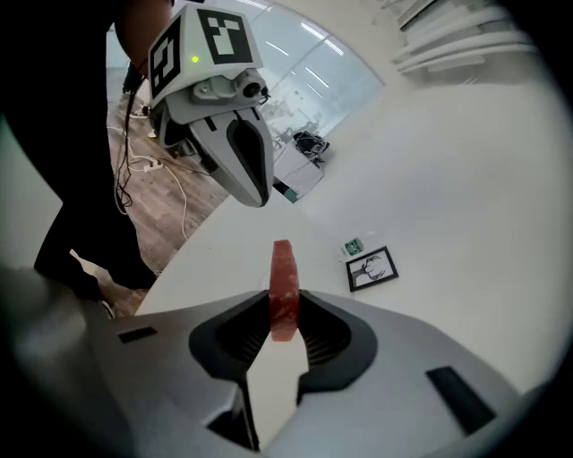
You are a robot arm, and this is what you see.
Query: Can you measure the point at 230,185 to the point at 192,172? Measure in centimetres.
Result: It's about 152.0 cm.
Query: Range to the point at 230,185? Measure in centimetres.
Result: 11.6 cm from the camera.
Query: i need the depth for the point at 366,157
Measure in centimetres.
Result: The depth is 108.6 cm.
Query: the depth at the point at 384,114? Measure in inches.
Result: Roughly 51.6 in from the viewpoint.
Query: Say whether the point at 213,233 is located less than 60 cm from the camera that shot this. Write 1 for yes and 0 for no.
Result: 1
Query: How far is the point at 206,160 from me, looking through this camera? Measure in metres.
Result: About 0.098 m from the camera.
